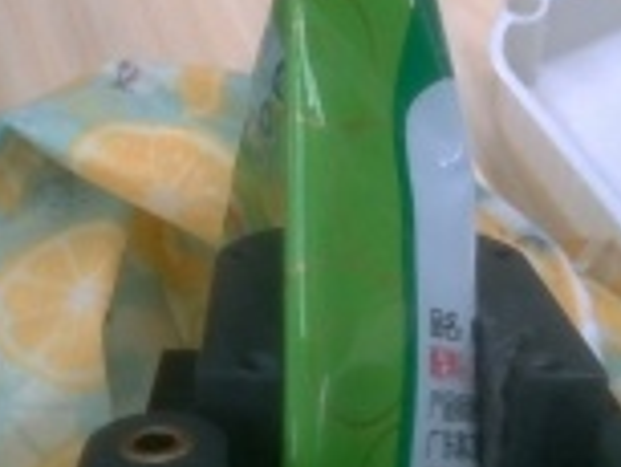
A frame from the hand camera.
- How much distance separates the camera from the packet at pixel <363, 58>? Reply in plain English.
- Estimated at 0.082 m.
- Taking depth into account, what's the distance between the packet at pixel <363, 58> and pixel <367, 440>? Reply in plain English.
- Around 0.034 m.
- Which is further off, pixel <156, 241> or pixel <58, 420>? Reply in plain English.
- Looks like pixel <156, 241>.
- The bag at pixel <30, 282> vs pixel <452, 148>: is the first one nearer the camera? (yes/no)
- No
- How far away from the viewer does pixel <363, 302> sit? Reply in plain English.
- About 0.078 m from the camera.
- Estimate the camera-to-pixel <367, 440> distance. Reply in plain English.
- Roughly 0.076 m.
